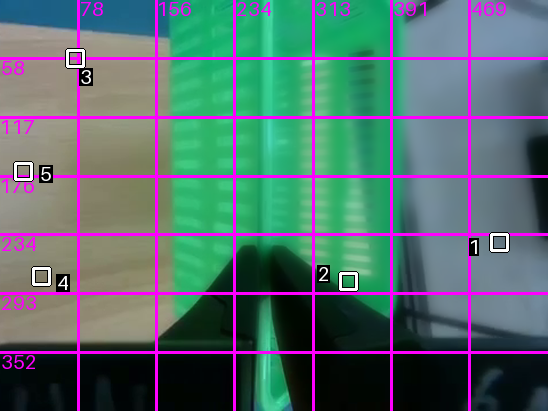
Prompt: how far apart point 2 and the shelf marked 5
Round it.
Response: Somewhere around 7 inches.

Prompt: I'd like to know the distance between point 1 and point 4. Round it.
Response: ~91 inches

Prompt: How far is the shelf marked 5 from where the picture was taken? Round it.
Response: 7 inches.

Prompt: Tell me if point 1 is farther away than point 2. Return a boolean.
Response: true

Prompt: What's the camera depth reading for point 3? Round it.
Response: 8 inches, roughly.

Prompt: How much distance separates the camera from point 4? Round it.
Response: That's 7 inches.

